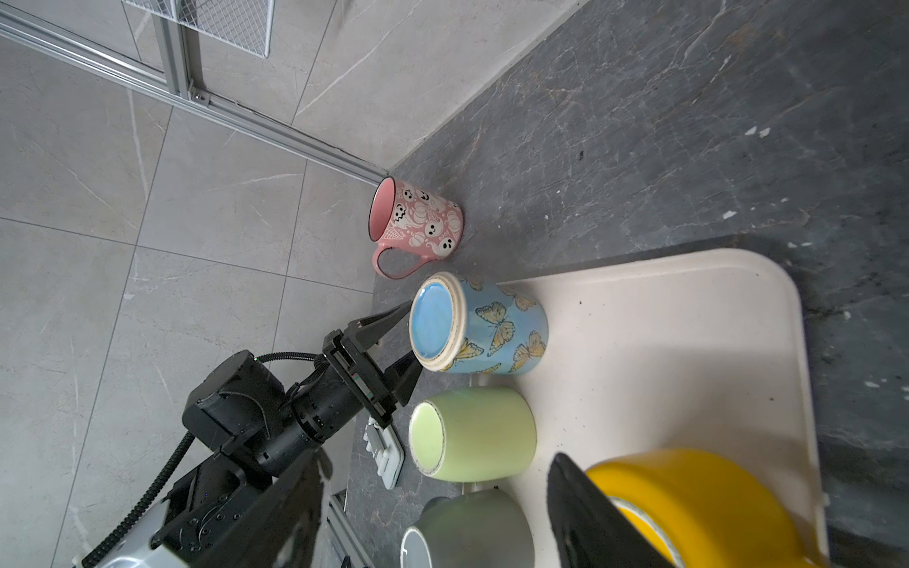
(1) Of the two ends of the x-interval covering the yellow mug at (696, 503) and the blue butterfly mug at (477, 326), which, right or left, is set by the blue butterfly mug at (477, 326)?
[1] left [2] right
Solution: 1
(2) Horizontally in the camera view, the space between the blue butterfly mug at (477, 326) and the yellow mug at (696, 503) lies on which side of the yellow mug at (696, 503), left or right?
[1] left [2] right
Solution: 1
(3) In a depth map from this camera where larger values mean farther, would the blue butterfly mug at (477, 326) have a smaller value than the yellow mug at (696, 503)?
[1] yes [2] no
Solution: 2
